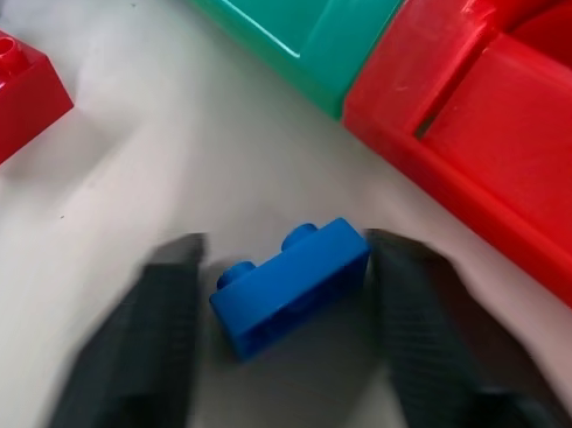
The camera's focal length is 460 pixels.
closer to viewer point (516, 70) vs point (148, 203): point (516, 70)
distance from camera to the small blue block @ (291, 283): 3.4 inches
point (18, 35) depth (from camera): 6.2 inches
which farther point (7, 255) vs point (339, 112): point (7, 255)
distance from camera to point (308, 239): 3.5 inches
